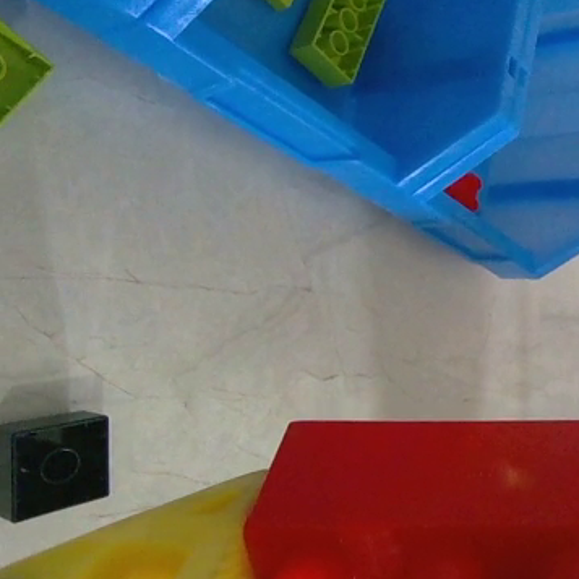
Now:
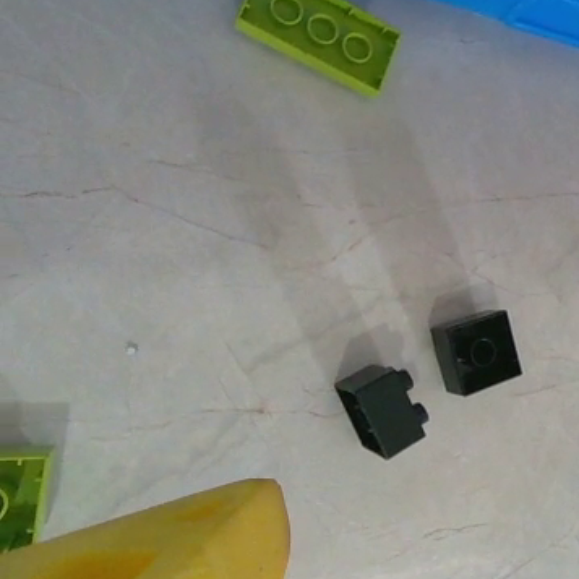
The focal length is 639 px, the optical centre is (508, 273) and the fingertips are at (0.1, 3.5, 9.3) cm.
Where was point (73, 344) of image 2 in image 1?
out of view
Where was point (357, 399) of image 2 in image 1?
out of view
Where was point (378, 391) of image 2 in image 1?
out of view
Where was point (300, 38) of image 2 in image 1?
out of view
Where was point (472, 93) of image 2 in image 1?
[136, 157]
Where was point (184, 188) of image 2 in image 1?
out of view
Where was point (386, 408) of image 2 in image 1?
out of view
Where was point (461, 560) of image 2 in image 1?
out of view
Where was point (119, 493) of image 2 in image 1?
out of view
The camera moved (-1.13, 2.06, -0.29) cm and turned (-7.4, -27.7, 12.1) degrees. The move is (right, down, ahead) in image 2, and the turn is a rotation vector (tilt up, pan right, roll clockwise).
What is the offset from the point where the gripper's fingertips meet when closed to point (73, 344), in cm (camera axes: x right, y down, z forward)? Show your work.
In image 1: out of view, so can't triangulate
Depth ≈ 22.9 cm
Right of the camera ≈ -15.8 cm
Down from the camera ≈ 2.6 cm
Offset = (right, down, depth) − fingertips = (-15.8, 2.6, 22.9) − (0.1, 3.5, 9.3) = (-15.9, -0.9, 13.6) cm
Between the fingers? no
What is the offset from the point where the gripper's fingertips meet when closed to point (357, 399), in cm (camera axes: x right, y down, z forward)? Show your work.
In image 1: out of view, so can't triangulate
Depth ≈ 25.2 cm
Right of the camera = (x − centre x) × depth / focal length = (357 − 508) × 25.2 / 639 = -6.0 cm
Down from the camera = (y − centre y) × depth / focal length = (399 − 273) × 25.2 / 639 = 5.0 cm
Offset = (right, down, depth) − fingertips = (-6.0, 5.0, 25.2) − (0.1, 3.5, 9.3) = (-6.1, 1.5, 15.9) cm
Between the fingers? no
